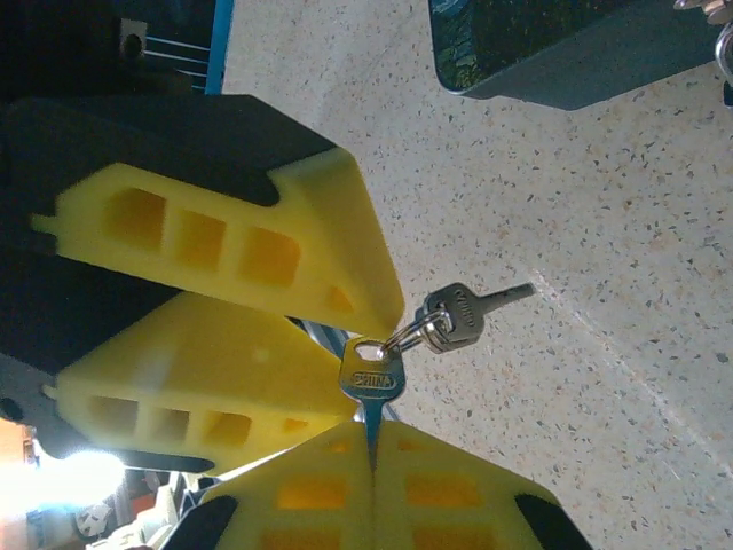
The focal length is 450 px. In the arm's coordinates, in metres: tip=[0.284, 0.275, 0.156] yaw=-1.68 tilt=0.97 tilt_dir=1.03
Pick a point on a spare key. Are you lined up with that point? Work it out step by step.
Spare key: at (465, 308)
Where the gripper would land, going straight down: (664, 339)
Error right in the picture ≈ -0.001 m
Error up in the picture ≈ 0.026 m
Picture right, in the arm's axes = (cos(yaw), sin(yaw)) = (cos(-1.68), sin(-1.68)) = (-0.109, -0.994)
Picture up, in the arm's axes = (-sin(yaw), cos(yaw)) = (0.994, -0.109)
Move = error right × picture right + error up × picture up = -0.001 × (-0.109, -0.994) + 0.026 × (0.994, -0.109) = (0.026, -0.002) m
Target = tip + move = (0.284, 0.275) + (0.026, -0.002) = (0.310, 0.273) m
Length of the move = √(0.026² + (-0.002)²) = 0.026 m
Lined up (within 0.02 m)? 0.026 ≥ 0.02, so no
